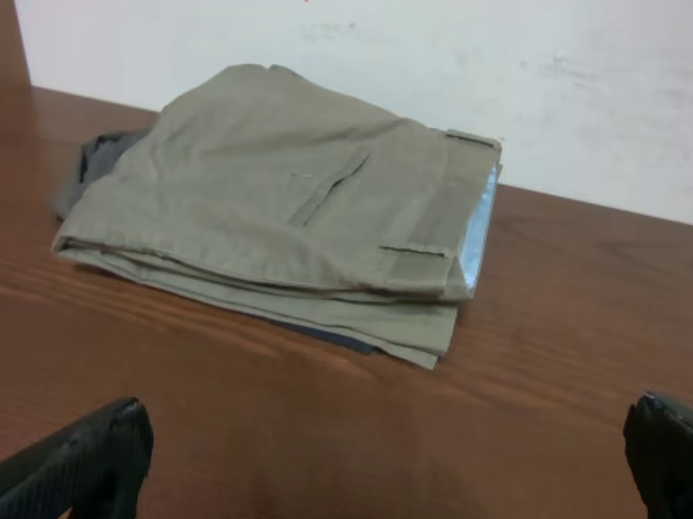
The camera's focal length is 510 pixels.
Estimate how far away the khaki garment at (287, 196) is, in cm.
38.5
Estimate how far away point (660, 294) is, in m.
0.459
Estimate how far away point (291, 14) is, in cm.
54.5
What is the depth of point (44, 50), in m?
0.616
